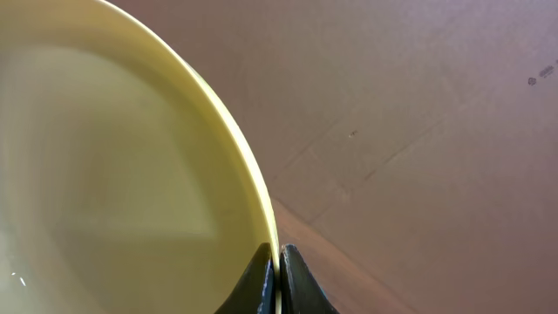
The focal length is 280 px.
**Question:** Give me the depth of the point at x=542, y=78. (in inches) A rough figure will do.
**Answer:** Estimated at 19 in.

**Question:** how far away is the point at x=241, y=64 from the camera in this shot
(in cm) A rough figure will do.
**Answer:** Close to 55 cm.

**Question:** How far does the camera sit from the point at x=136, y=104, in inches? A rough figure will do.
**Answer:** Looks like 4 in.

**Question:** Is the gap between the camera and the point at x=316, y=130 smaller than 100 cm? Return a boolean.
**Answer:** true

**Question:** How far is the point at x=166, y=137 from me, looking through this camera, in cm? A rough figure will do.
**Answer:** 11 cm from the camera.

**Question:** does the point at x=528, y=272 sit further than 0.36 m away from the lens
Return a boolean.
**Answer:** true

